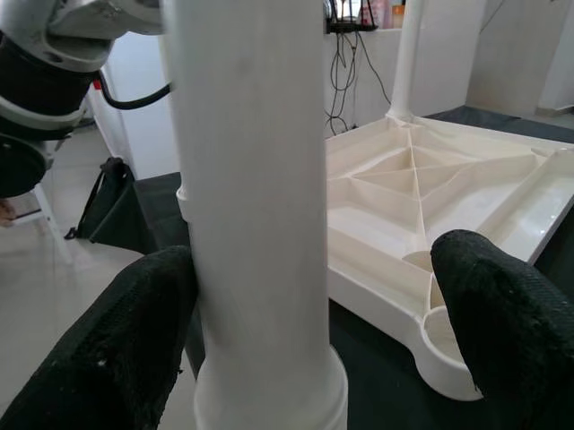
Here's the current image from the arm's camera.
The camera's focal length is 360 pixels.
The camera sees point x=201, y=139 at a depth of 7.5 centimeters.
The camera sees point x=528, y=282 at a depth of 6.7 centimeters.
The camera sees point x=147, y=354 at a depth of 6.9 centimeters.
